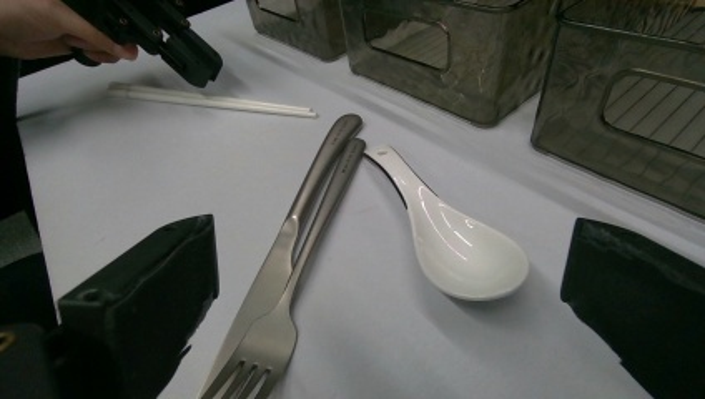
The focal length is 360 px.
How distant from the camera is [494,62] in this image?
208 mm

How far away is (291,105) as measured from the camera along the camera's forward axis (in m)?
0.302

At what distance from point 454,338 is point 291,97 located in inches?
9.36

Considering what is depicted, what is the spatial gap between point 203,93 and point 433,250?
0.279m

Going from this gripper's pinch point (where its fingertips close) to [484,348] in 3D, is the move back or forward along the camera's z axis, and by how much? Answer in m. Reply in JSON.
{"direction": "forward", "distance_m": 0.031}

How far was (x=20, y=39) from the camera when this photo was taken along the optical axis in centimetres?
28.6

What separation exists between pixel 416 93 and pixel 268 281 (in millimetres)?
175

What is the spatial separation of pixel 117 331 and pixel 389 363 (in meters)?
0.113

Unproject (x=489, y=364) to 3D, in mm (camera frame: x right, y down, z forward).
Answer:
(53, 64, 139)

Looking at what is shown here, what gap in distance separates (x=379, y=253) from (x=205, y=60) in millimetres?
231

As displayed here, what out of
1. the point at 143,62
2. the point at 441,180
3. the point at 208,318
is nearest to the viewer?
the point at 208,318

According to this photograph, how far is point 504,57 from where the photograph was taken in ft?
0.679

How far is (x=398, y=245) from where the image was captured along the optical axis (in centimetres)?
18.5

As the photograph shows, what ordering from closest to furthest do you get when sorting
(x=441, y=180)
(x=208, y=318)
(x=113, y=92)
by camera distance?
(x=208, y=318) → (x=441, y=180) → (x=113, y=92)

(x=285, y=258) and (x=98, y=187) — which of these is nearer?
(x=285, y=258)

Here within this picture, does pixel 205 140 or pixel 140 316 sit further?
pixel 205 140

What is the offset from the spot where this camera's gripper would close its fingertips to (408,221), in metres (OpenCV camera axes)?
(0.021, 0.005, 0.083)

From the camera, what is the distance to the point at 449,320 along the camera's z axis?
15.4cm

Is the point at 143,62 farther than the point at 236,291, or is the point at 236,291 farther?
the point at 143,62

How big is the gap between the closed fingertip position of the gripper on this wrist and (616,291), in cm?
6.1

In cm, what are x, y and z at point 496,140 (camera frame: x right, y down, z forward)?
(9.1, -3.7, 22.9)

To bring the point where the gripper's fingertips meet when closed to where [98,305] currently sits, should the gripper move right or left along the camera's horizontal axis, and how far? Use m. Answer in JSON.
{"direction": "left", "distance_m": 0.047}

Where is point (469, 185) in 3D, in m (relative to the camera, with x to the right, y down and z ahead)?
(0.067, -0.008, 0.206)

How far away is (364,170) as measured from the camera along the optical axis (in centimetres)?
22.9

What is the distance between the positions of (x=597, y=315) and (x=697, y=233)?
0.440ft

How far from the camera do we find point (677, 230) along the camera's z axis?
0.165 metres

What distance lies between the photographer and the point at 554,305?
0.495ft
